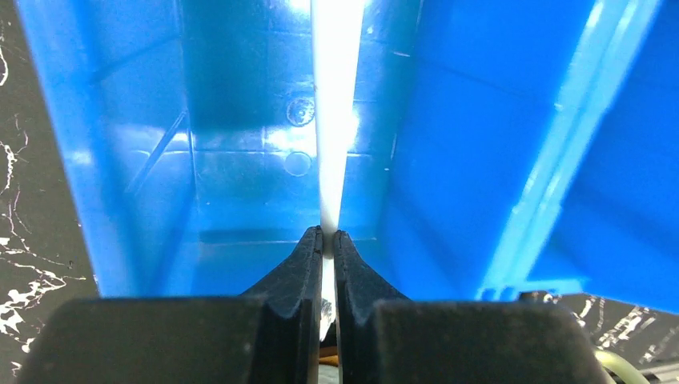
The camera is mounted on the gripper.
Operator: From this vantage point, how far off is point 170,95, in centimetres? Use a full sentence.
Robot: The camera is separated from point 170,95 by 15.7 cm.
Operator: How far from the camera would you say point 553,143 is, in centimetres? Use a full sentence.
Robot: Point 553,143 appears at a camera distance of 11.3 cm.
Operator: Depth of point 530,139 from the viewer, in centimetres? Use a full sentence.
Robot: From where the picture was taken, point 530,139 is about 11.7 cm away.
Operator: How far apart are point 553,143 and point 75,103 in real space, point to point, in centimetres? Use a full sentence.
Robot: Point 553,143 and point 75,103 are 13.9 cm apart.
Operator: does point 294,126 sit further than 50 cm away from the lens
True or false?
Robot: False
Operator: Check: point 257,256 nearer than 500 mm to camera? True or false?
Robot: True
